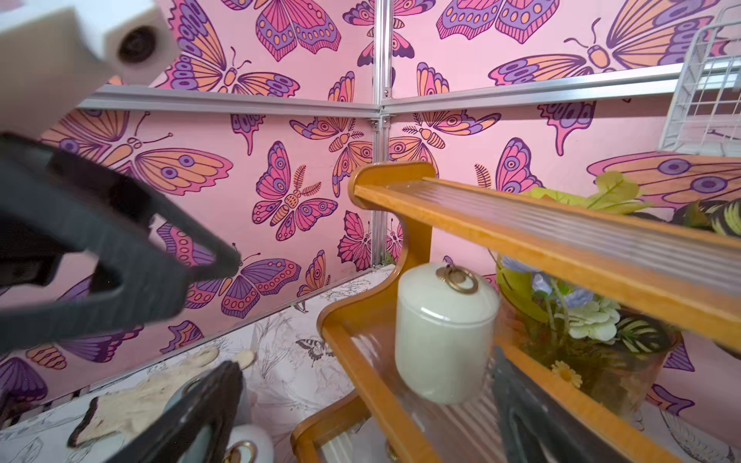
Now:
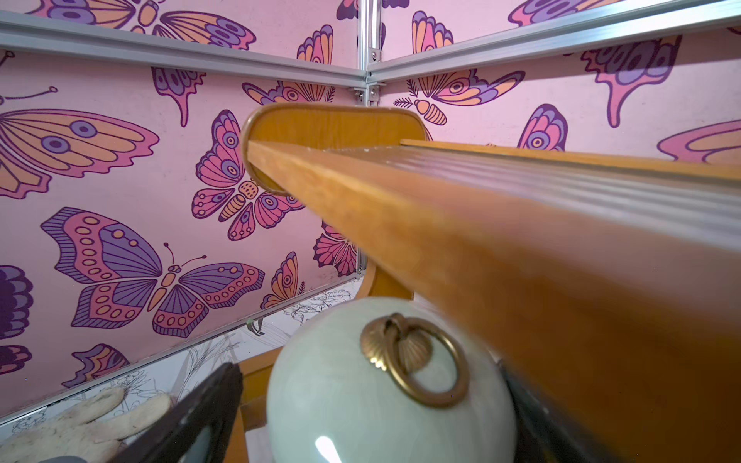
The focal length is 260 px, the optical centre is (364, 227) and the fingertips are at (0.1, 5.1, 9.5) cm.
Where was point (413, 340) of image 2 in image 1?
[457, 273]
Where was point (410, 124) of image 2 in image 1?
[428, 168]
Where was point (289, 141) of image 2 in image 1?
[370, 183]
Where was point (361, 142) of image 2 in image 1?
[402, 180]
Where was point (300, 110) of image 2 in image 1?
[378, 168]
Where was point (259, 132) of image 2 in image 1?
[359, 181]
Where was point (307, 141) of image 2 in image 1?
[378, 182]
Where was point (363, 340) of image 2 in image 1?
[437, 273]
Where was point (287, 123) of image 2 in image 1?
[371, 175]
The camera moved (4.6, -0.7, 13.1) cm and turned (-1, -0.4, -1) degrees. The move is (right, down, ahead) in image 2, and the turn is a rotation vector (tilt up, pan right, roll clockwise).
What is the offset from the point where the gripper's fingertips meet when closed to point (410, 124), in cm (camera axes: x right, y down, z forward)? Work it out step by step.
In image 1: (428, 168)
Lens distortion: small
With the camera's turn undone = (428, 168) rotated by (1, 0.4, 1) degrees = (431, 164)
Shift in y = 164 − 124 = 40 px
Pixels from centre = 164 − 227 = -63 px
Depth = (focal length × move down − pixels from centre × move ahead) ÷ shift = (260 × (-0.7) − (-63) × 13.1) ÷ 40 = (-182 − (-825.3)) ÷ 40 = 643.3 ÷ 40 = 16.1 cm
Right of the camera ≈ 2.9 cm
Down from the camera ≈ -5.9 cm
Offset = (right, down, depth) − fingertips = (2.9, -5.9, 16.1) − (0.1, 5.1, 9.5) = (2.8, -11.0, 6.6) cm
Between the fingers? no
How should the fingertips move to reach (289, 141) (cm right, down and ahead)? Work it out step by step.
In image 1: (370, 183)
Lens distortion: small
With the camera's turn undone = (370, 183) rotated by (1, 0.4, 1) degrees = (373, 178)
Shift in x = 373 − 289 = 84 px
Pixels from centre = 373 − 364 = 9 px
Depth = (focal length × move right − pixels from centre × move ahead) ÷ shift = (260 × 4.6 − 9 × 13.1) ÷ 84 = (1196 − 117.9) ÷ 84 = 1078.1 ÷ 84 = 12.8 cm
Right of the camera ≈ -3.7 cm
Down from the camera ≈ -4.0 cm
Offset = (right, down, depth) − fingertips = (-3.7, -4.0, 12.8) − (0.1, 5.1, 9.5) = (-3.8, -9.1, 3.3) cm
Between the fingers? no
